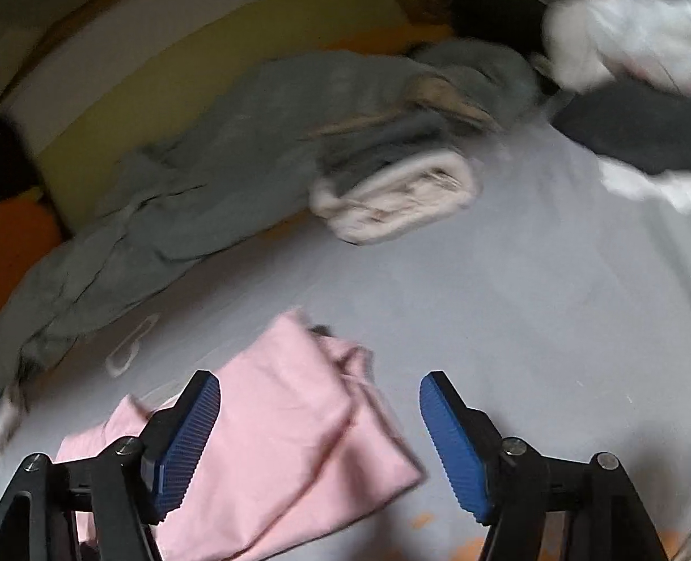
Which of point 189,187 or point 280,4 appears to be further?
point 280,4

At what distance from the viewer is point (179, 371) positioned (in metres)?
0.33

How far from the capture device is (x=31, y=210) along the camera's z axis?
783 millimetres

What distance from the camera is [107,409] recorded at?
0.33 meters

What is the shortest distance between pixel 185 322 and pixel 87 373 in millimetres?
240

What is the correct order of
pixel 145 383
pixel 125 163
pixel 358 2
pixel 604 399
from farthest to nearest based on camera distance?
pixel 358 2 > pixel 125 163 > pixel 145 383 > pixel 604 399

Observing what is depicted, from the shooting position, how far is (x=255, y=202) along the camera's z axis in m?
0.55

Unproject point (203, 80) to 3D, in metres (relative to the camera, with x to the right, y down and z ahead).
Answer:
(-0.439, -0.641, 0.907)

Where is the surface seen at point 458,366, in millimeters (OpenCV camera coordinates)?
(65, 48, 187)

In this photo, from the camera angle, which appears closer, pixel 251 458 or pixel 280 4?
pixel 251 458

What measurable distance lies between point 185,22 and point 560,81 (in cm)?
108.5

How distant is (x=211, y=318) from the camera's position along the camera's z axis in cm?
39.4

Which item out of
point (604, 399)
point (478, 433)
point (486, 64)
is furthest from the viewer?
point (486, 64)

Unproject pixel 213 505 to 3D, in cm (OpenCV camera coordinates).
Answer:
(-7.5, 13.2, 16.2)

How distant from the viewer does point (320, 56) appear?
0.73 m

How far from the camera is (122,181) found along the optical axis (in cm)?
83.8

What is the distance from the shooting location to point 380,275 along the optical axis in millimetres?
300

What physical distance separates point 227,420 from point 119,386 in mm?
266

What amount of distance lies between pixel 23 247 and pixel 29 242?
2.9 centimetres

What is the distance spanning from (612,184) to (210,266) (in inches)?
21.90

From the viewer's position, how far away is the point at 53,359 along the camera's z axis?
1.816ft

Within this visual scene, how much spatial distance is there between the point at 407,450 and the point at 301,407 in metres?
0.06
